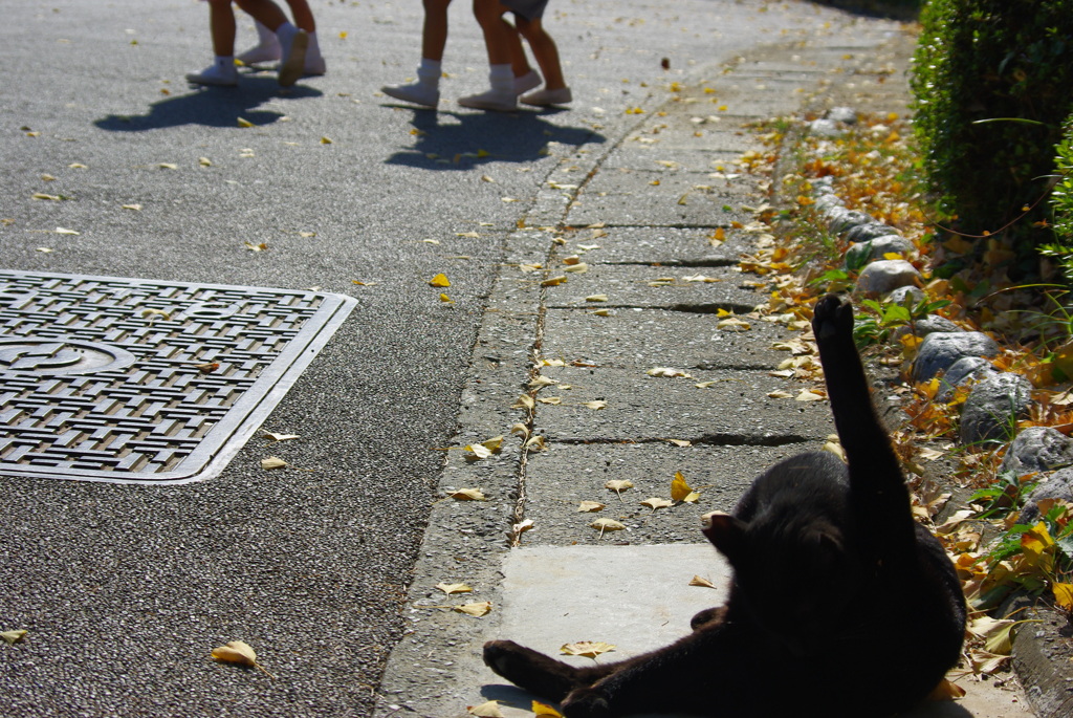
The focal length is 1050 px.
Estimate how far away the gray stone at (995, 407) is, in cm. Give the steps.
Opposite edges: (964, 403), (1030, 403)
Real span ≈ 21.0 cm
Apparent span = 1030 - 964 = 66 px
Distance from the camera = focal length * real span / apparent span = 1050 * 21.0 / 66 = 334.1 cm
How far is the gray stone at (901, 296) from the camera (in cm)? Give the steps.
Opposite edges: (885, 296), (925, 295)
Real span ≈ 16.7 cm
Apparent span = sqrt((925 - 885)^2 + (296 - 295)^2) = 40 px
Distance from the camera = focal length * real span / apparent span = 1050 * 16.7 / 40 = 438.4 cm
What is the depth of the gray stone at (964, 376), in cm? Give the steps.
Opposite edges: (936, 397), (991, 364)
Real span ≈ 22.7 cm
Apparent span = sqrt((991 - 936)^2 + (397 - 364)^2) = 64 px
Distance from the camera = focal length * real span / apparent span = 1050 * 22.7 / 64 = 372.4 cm
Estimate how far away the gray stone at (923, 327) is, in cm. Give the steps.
Opposite edges: (892, 336), (961, 327)
Real span ≈ 27.1 cm
Apparent span = sqrt((961 - 892)^2 + (336 - 327)^2) = 70 px
Distance from the camera = focal length * real span / apparent span = 1050 * 27.1 / 70 = 406.5 cm
